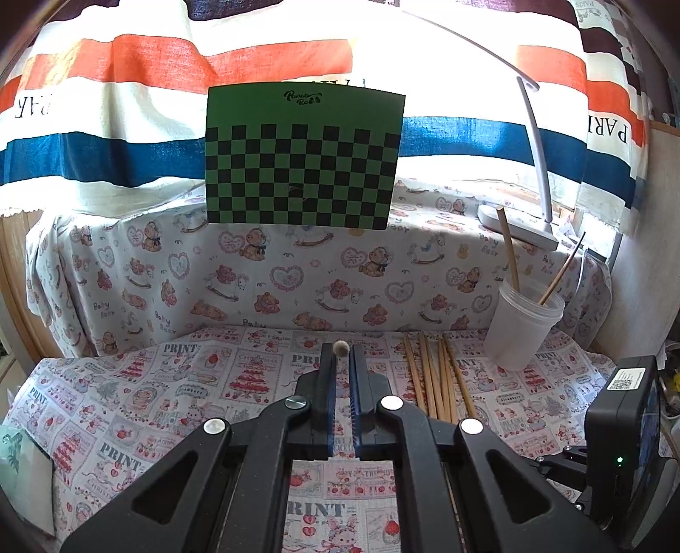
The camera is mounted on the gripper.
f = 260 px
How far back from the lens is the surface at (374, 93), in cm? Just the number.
18
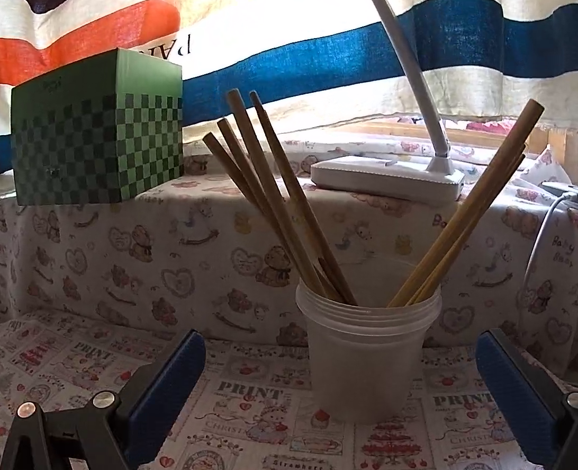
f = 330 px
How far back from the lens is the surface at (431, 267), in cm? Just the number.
18
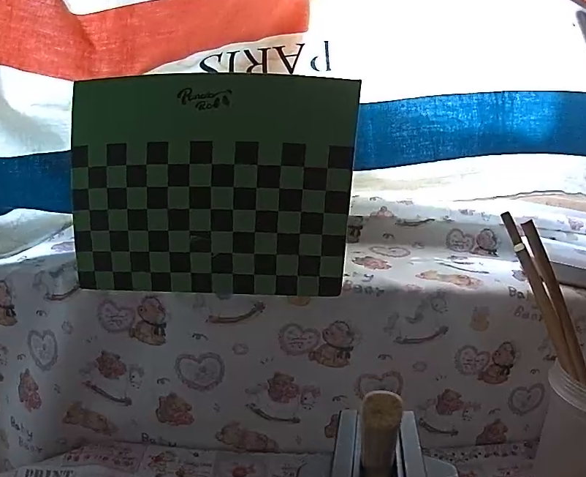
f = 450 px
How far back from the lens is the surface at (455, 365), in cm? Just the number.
31
